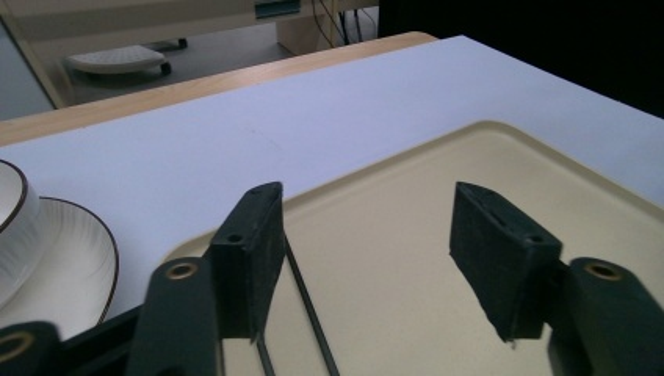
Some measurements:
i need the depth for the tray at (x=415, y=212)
Roughly 0.284 m from the viewpoint.

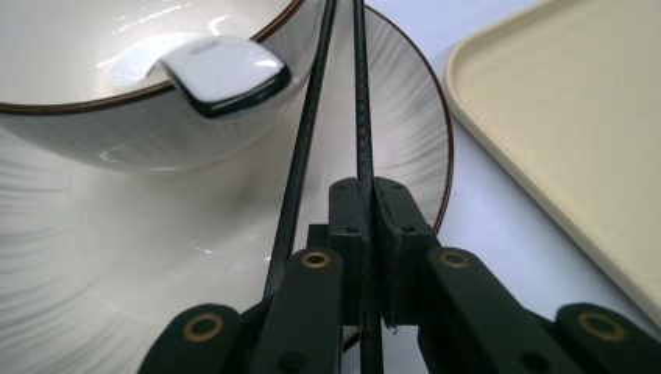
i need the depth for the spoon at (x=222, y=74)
Roughly 0.058 m from the viewpoint.

